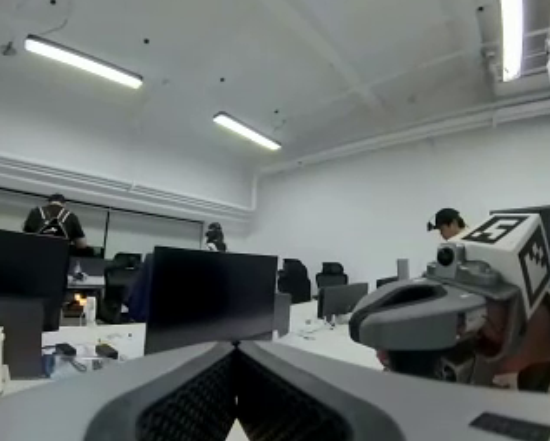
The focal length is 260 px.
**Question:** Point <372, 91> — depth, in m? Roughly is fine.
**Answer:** 3.33m

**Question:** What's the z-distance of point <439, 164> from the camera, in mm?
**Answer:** 3255mm

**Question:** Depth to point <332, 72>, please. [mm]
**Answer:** 3049mm

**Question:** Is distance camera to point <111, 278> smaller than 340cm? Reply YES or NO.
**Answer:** YES

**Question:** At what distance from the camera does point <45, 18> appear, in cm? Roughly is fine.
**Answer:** 166cm

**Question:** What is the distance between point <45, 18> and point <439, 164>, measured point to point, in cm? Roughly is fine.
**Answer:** 500cm

